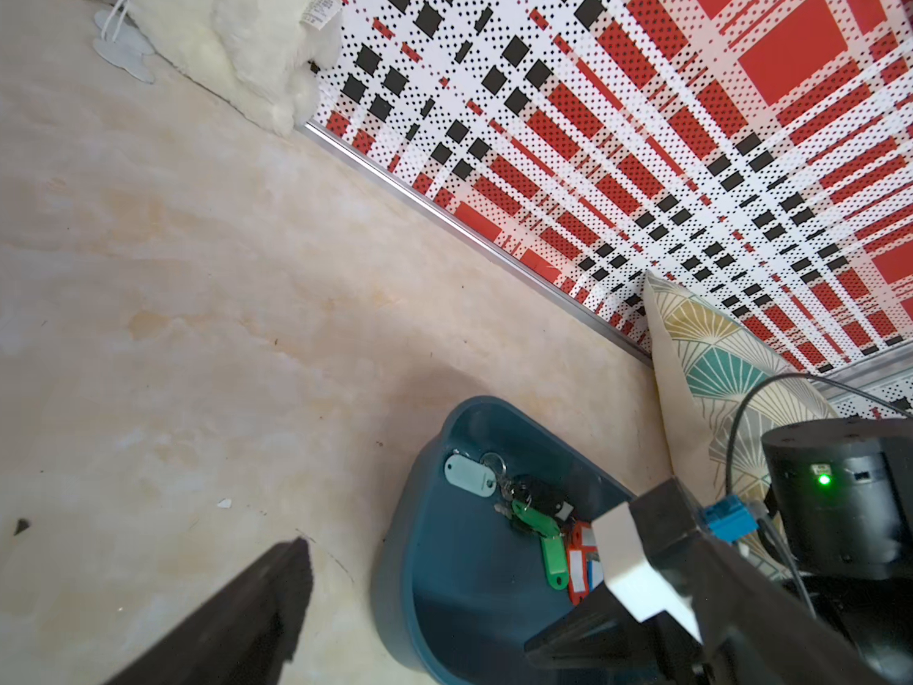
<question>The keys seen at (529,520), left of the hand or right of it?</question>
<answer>The answer is right.</answer>
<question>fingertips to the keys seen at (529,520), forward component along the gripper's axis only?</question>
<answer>18.0 centimeters more.</answer>
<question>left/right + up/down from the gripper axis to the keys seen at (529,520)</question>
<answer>Shift 2.8 centimeters to the right and 20.4 centimeters down.</answer>
